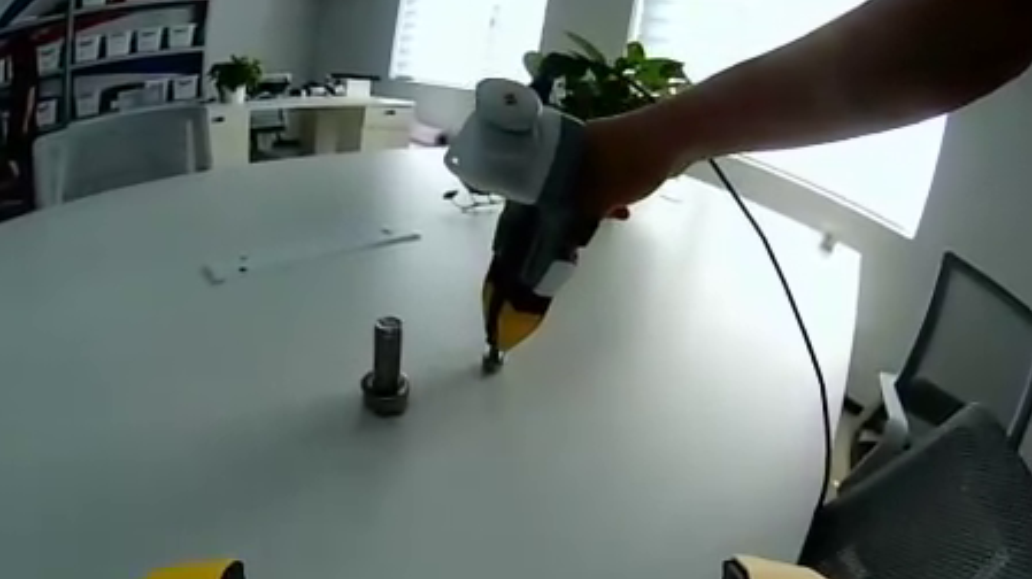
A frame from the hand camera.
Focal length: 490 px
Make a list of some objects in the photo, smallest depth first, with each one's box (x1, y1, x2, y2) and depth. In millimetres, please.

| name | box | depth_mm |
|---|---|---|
| green potted plant | [524, 32, 690, 119] | 794 |
| green potted plant | [209, 55, 262, 103] | 2453 |

